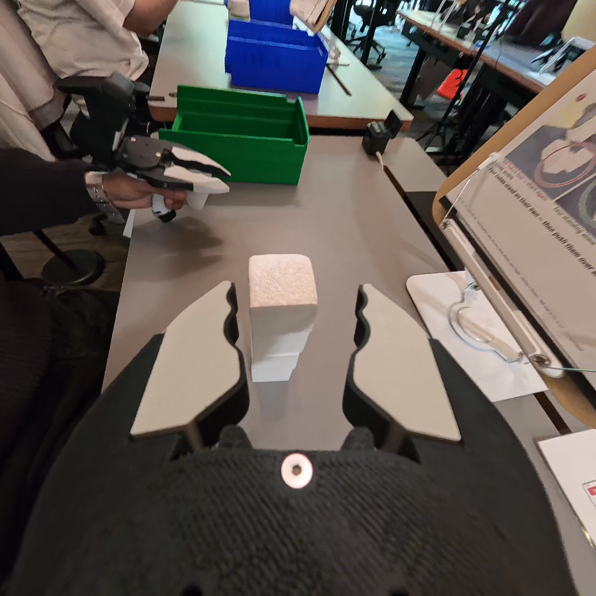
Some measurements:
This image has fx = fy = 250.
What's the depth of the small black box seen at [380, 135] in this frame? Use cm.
65.8

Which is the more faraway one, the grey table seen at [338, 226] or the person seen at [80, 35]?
person

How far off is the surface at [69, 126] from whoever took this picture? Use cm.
174.3

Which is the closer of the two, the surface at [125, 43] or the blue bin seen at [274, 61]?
blue bin seen at [274, 61]

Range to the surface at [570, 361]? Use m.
0.228

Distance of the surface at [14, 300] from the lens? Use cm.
31.5

